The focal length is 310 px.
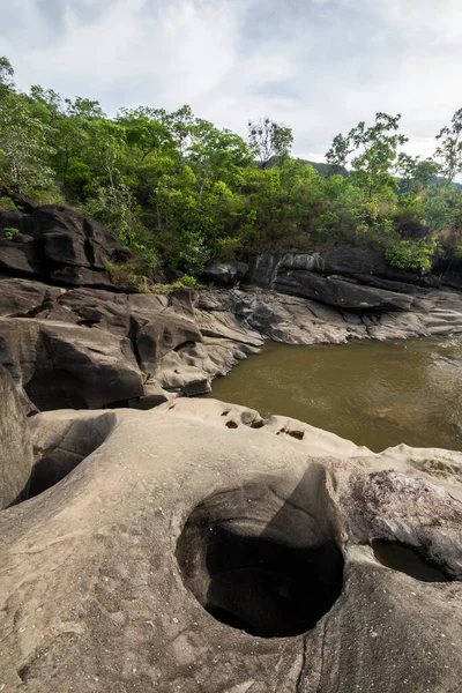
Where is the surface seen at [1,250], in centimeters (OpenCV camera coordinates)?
(-866, -364, 1188)

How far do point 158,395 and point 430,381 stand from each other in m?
12.1

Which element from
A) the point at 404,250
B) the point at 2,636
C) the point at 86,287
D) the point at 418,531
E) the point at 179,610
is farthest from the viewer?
the point at 404,250

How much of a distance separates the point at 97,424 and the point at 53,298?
21.3ft

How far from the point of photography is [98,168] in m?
25.0

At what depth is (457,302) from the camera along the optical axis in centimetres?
2394

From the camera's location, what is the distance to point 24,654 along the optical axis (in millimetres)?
2479

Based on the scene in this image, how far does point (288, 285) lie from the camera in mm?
23156

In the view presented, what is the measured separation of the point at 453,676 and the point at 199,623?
2.15m

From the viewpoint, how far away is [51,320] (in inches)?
410

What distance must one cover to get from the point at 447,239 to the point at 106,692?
106ft

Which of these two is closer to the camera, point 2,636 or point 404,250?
point 2,636

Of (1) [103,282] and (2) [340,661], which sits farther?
(1) [103,282]

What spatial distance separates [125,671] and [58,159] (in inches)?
1257

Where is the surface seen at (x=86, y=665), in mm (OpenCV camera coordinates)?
(-1156, 2547, 2508)

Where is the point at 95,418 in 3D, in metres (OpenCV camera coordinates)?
(-3.05, 1.62, 7.07)

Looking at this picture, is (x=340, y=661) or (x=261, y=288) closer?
(x=340, y=661)

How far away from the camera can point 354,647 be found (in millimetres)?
2803

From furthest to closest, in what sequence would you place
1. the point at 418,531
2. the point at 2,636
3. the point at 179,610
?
the point at 418,531, the point at 179,610, the point at 2,636

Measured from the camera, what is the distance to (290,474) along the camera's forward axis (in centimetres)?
531

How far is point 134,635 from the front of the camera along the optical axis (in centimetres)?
280

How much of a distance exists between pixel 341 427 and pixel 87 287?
11203mm

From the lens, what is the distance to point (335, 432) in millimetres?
10297
